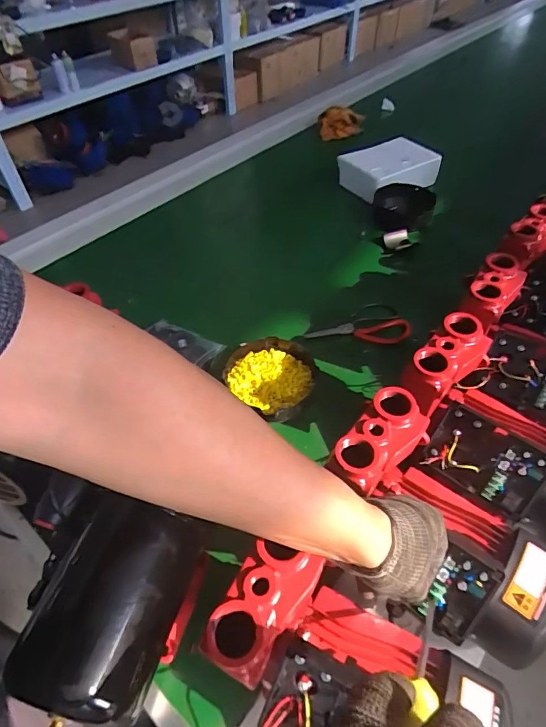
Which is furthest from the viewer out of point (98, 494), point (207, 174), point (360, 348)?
point (207, 174)

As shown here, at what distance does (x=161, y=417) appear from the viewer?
0.746 ft

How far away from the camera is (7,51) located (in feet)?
6.649

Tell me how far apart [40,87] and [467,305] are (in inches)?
97.30

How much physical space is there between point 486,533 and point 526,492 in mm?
73

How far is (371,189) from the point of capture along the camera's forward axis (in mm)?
991

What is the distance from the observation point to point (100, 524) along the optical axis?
1.255 ft

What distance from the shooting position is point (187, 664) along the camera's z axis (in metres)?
0.465

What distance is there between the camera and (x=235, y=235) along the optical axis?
1.207 meters

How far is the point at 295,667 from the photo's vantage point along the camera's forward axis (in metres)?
0.366

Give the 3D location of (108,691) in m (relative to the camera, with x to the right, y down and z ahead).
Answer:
(-0.110, 0.220, 0.285)

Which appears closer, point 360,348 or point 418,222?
point 360,348

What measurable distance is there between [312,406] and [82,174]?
91.55 inches

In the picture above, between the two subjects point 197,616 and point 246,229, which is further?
point 246,229

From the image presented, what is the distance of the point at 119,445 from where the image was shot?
226mm

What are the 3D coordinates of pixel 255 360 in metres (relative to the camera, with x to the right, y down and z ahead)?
(-0.029, -0.004, 0.691)

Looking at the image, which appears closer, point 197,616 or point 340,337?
point 197,616

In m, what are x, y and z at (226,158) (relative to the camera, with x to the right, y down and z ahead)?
(-0.136, -0.597, 1.236)

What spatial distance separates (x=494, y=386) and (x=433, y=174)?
0.653 m

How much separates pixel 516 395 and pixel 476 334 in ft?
0.472

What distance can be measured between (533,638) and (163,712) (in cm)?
36.8

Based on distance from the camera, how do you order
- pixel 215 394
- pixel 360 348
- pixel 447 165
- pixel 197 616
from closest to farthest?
pixel 215 394 < pixel 197 616 < pixel 360 348 < pixel 447 165

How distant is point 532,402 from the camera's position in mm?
555
